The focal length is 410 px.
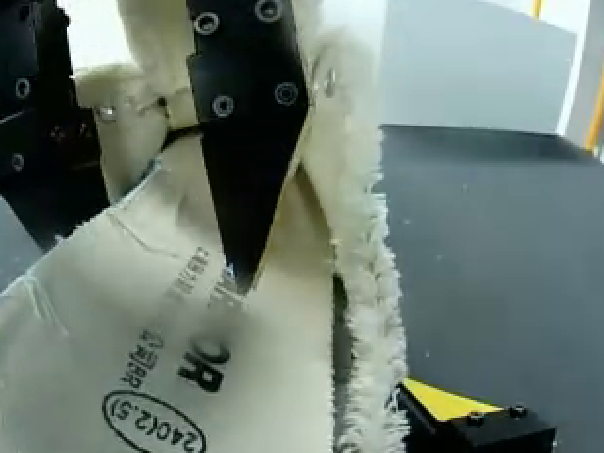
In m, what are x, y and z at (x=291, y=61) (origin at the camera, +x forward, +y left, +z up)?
(0.081, 0.002, 0.034)

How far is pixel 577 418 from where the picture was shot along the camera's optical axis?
4.80 inches

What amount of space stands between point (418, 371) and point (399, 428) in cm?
7.4

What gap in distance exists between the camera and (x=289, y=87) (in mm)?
82

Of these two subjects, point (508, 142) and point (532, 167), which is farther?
point (508, 142)

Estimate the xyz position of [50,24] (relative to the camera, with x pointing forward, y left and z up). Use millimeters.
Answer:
(88, 67, 56)

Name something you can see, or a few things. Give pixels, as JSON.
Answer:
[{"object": "fleecy insole", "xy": [159, 424]}]

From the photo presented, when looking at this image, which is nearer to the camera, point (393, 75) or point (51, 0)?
point (51, 0)

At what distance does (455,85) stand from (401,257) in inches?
10.45

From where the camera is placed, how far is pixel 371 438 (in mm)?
70

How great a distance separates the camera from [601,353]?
0.151 metres

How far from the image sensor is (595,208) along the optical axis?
0.289 m

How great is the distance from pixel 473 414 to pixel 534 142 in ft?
1.409

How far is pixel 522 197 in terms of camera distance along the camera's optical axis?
11.18 inches

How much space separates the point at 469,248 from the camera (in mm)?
215

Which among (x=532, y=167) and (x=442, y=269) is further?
(x=532, y=167)

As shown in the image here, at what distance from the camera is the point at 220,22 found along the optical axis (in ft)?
0.259

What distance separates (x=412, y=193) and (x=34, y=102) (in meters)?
0.226
